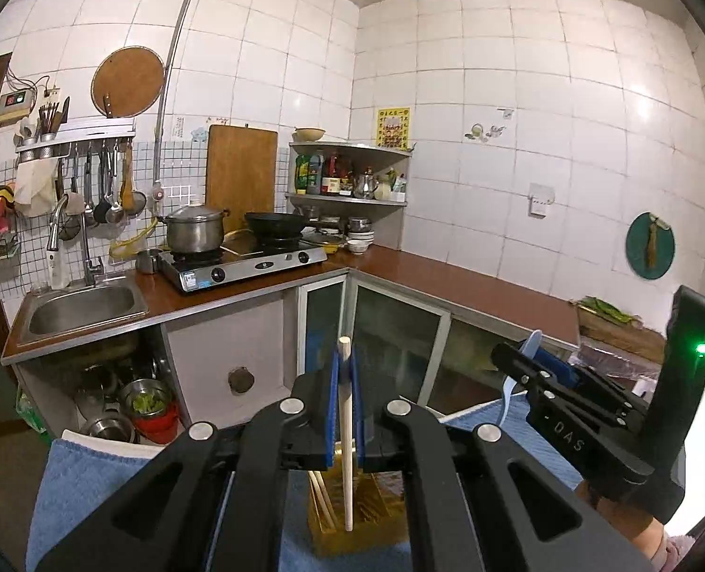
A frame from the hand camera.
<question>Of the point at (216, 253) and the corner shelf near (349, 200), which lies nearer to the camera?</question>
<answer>The point at (216, 253), it seems.</answer>
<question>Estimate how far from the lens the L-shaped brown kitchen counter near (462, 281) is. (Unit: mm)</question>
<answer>Roughly 1402 millimeters from the viewpoint.</answer>
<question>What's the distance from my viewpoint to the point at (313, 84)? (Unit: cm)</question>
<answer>157.4 centimeters or so.</answer>
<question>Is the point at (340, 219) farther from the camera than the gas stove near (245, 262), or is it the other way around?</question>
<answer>The point at (340, 219) lies farther out.</answer>
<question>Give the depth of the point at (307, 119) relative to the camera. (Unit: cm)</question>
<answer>About 164.3 centimeters.</answer>
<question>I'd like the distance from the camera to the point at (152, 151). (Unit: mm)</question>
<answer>The camera is 999 millimeters from the point at (152, 151).</answer>
